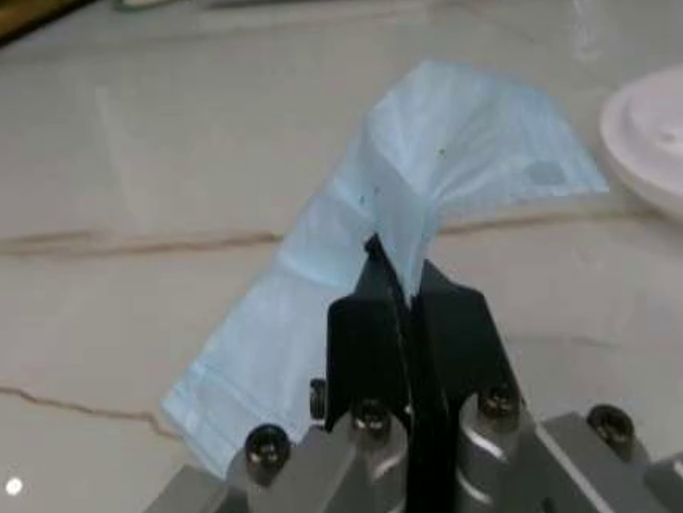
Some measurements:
Is point <301, 24> further away from the camera than point <511, 27>? (yes/no)
=> Yes
Which would the camera see as farther away: point <607, 372> or point <52, 217>?
=> Point <52, 217>
Looking at this photo, what's the depth of point <148, 482>, in inches? No need to be exact.
=> 6 inches
How far from point <41, 184> is point <52, 217>, in inches? No need to be exact.
=> 2 inches
Depth estimate for point <41, 184>, please. Use inches. No need to be exact.
=> 14 inches
Depth of point <320, 129> from the viewer, in inches? No need to be exact.
=> 12 inches
What's the length of the vector from point <148, 482> to point <301, 24>, in inches? No need to be exact.
=> 15 inches
